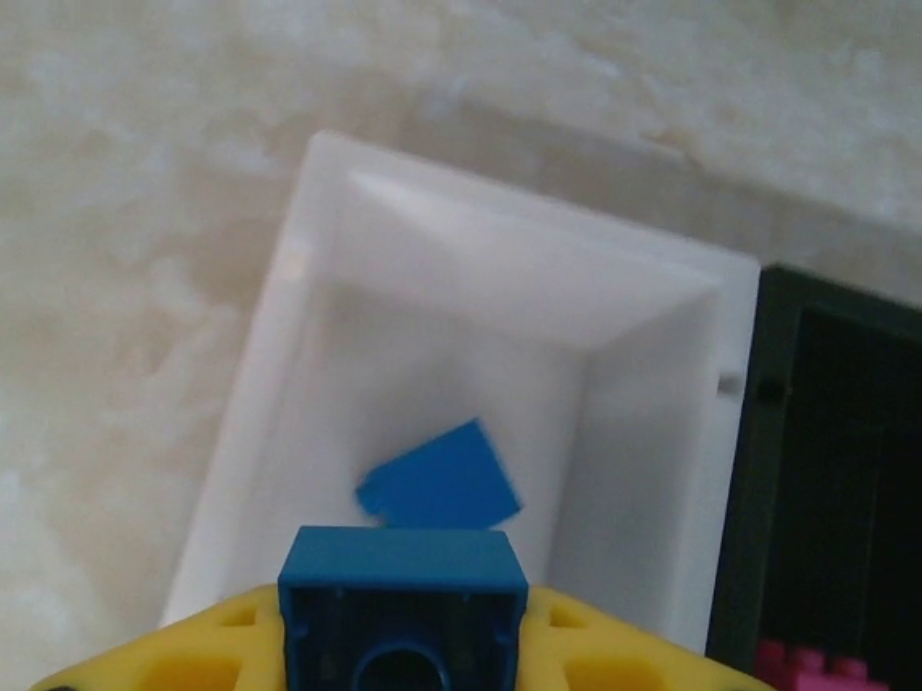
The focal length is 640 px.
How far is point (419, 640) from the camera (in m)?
0.073
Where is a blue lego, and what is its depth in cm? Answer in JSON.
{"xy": [399, 617], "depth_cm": 7.5}
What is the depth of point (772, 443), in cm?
15.6
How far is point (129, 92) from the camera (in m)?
0.232
